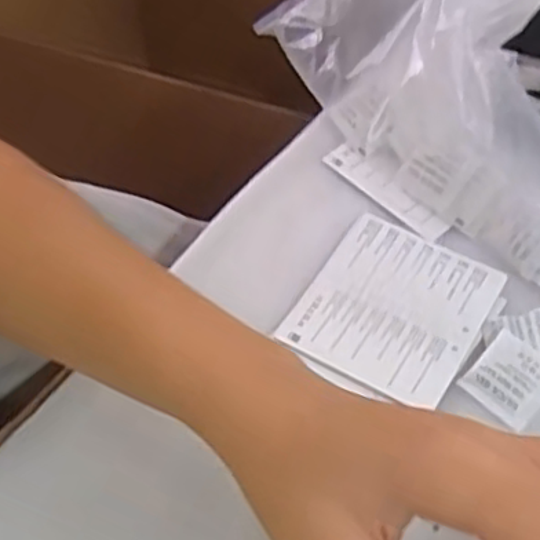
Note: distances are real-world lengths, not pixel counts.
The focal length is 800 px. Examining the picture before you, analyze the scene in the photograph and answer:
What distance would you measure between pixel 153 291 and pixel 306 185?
0.633ft

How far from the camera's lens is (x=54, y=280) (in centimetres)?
32.8

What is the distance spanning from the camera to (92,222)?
13.81 inches

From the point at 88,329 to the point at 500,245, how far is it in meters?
0.24

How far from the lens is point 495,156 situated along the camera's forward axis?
17.28 inches

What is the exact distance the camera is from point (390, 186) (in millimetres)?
479

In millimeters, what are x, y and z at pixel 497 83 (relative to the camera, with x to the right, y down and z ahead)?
(122, -98, 423)

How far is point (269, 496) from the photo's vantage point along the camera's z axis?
24.2cm

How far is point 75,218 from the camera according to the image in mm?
348

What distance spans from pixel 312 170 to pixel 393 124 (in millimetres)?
56

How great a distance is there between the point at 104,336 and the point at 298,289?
148mm

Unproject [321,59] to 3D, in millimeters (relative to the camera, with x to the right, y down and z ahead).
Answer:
(33, -129, 506)

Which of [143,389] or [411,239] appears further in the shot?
[411,239]

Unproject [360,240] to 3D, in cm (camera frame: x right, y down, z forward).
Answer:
(5.2, -1.6, 44.9)

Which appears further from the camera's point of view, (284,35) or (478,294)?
(284,35)

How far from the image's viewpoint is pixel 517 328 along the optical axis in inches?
16.05

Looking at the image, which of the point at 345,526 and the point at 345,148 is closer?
the point at 345,526

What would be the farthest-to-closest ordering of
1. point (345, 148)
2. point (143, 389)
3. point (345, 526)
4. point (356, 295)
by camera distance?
point (345, 148) > point (356, 295) > point (143, 389) > point (345, 526)

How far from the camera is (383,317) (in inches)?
16.54

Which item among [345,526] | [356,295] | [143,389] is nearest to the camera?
[345,526]

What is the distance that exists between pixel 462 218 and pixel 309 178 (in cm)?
9.6

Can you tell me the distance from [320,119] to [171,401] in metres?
0.26

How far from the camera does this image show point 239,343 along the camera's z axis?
0.944 ft
